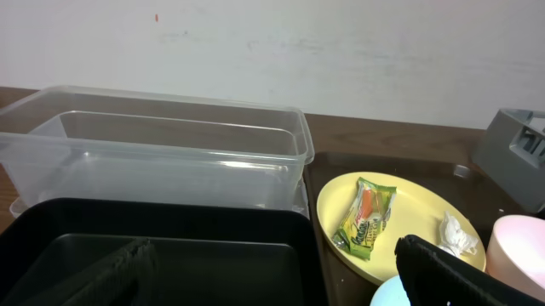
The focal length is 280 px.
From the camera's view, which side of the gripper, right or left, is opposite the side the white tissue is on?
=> Left.
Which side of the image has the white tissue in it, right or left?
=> Right.
